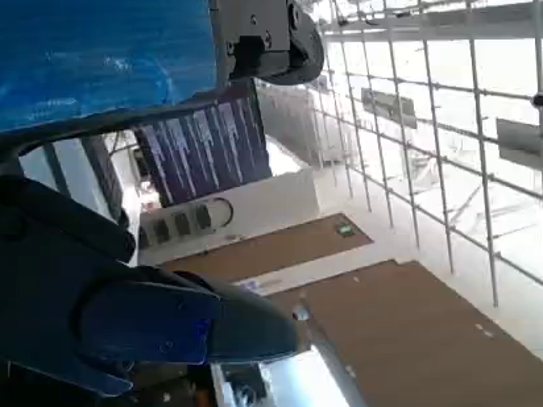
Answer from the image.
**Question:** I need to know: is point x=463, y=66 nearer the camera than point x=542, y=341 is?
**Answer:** no

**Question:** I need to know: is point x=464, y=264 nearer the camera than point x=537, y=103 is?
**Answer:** no

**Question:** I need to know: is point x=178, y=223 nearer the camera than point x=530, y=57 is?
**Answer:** no

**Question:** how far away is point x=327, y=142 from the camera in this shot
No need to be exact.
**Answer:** I'd estimate 20 feet.

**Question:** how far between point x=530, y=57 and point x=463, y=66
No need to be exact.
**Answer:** It's about 2 feet.

